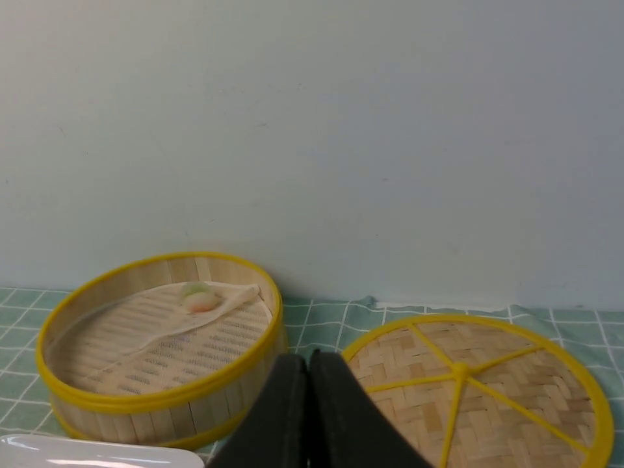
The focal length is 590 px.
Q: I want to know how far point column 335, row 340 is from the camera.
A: 673 millimetres
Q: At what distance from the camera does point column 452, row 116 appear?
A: 596 millimetres
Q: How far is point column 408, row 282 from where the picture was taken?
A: 710 millimetres
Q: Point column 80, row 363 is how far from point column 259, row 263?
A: 238 millimetres
